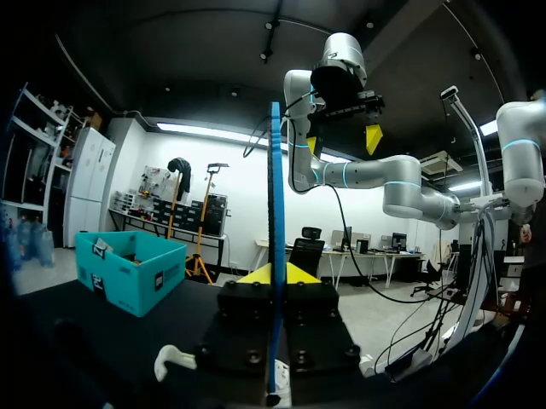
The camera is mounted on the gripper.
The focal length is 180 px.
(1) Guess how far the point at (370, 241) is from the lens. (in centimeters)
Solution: I'd say 361 cm.
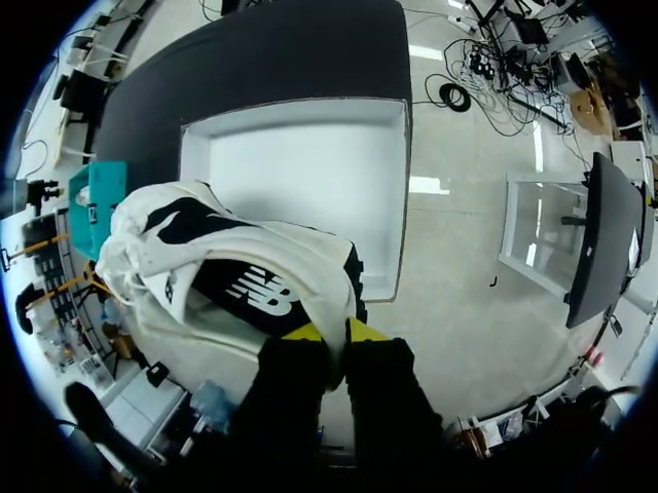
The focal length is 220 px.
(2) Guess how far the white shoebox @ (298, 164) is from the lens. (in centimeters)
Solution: I'd say 38 cm.
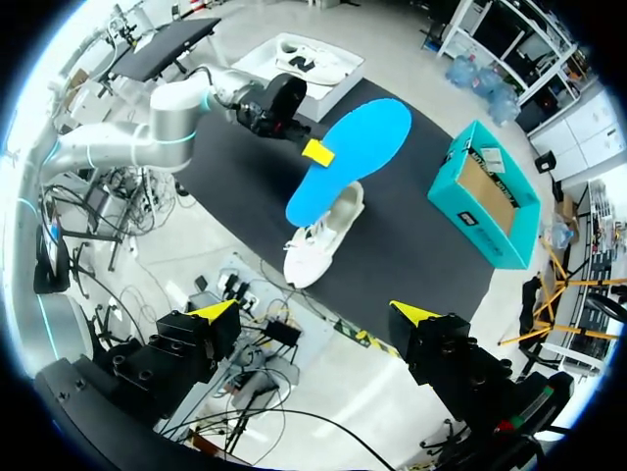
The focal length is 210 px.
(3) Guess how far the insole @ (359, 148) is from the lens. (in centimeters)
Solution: I'd say 26 cm.
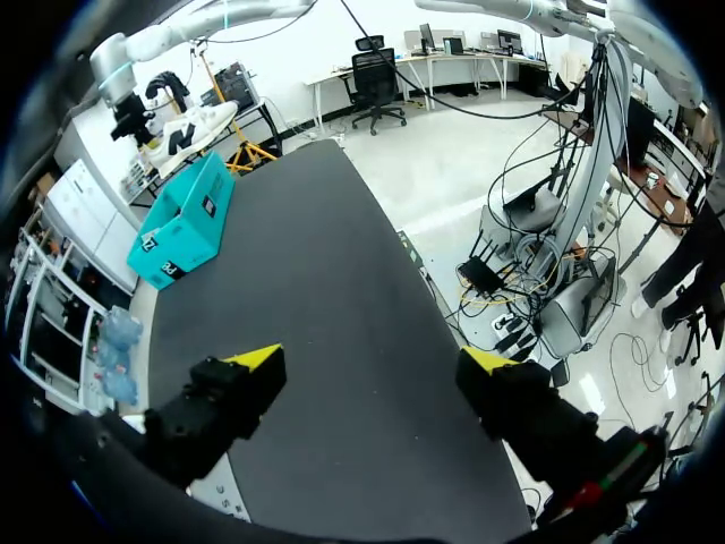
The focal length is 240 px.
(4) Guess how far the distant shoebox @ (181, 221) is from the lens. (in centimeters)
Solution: I'd say 41 cm.
